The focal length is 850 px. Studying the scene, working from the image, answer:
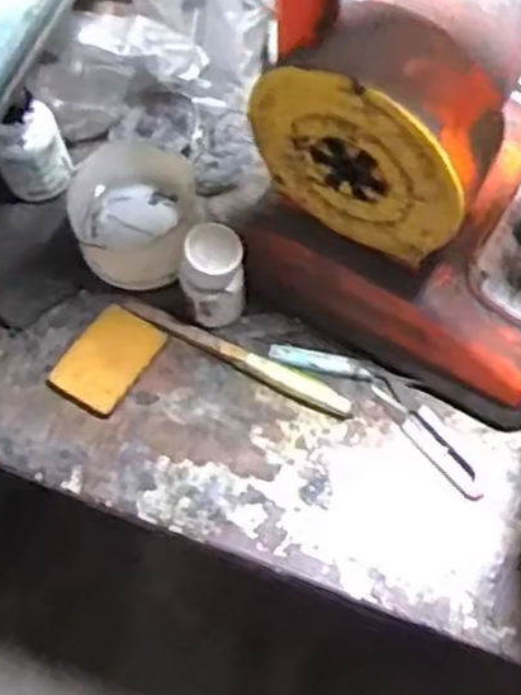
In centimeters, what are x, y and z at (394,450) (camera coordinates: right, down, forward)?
(9.1, 7.0, 57.3)

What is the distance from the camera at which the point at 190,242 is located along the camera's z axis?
0.546m

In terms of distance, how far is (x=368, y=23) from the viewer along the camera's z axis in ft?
1.413

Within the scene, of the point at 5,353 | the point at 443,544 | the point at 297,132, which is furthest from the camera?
the point at 5,353

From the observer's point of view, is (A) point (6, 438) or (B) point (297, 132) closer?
(B) point (297, 132)

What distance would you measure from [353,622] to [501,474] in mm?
428

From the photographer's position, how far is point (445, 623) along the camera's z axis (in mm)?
531

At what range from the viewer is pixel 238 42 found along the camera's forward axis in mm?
657

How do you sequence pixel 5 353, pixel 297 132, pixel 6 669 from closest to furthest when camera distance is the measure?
1. pixel 297 132
2. pixel 5 353
3. pixel 6 669

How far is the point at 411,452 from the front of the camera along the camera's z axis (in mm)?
572

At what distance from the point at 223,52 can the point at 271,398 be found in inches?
10.96

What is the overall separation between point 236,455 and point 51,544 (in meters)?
0.456

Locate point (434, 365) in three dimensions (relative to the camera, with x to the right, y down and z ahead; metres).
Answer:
(0.115, 0.012, 0.560)

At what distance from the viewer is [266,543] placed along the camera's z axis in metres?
0.554

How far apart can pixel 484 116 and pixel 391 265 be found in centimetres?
11.6

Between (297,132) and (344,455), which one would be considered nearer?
(297,132)

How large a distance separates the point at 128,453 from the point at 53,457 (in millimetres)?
50

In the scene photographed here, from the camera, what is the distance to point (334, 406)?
575 millimetres

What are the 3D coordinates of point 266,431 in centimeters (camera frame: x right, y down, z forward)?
(0.5, 5.7, 57.9)

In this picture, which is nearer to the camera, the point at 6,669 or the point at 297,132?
the point at 297,132

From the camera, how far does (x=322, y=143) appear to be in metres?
0.461

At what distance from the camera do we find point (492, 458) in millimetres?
569

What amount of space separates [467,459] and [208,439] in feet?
0.572
